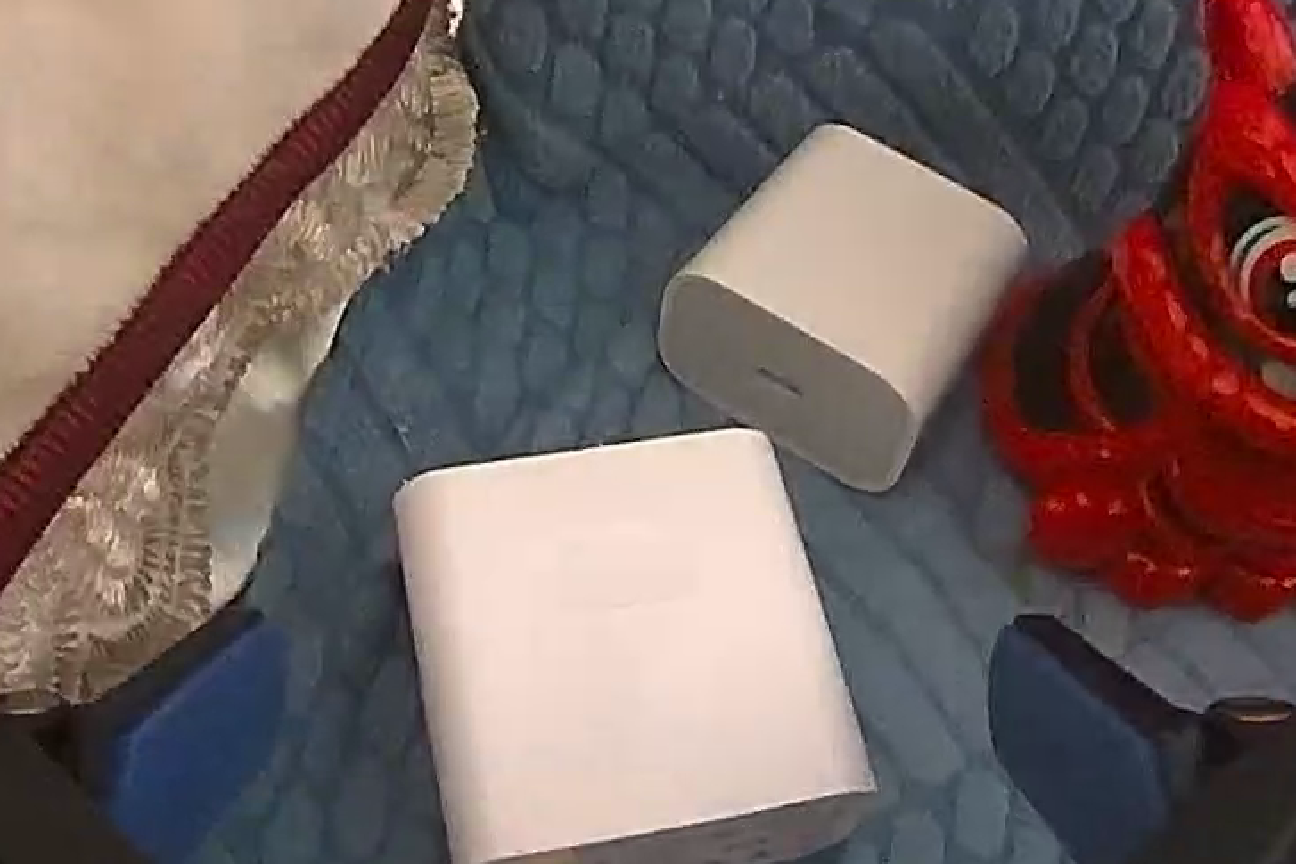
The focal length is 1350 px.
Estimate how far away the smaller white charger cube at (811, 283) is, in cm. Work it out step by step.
Real span ≈ 4.1 cm
Endpoints: (717, 229), (960, 368)
Span in the image = √((960 - 717)² + (368 - 229)²) = 280 px
Distance from the camera = focal length × real span / span in the image = 1350 × 4.1 / 280 = 19.8 cm
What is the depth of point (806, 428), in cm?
20.0
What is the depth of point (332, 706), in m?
0.172
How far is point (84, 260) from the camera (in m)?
0.122
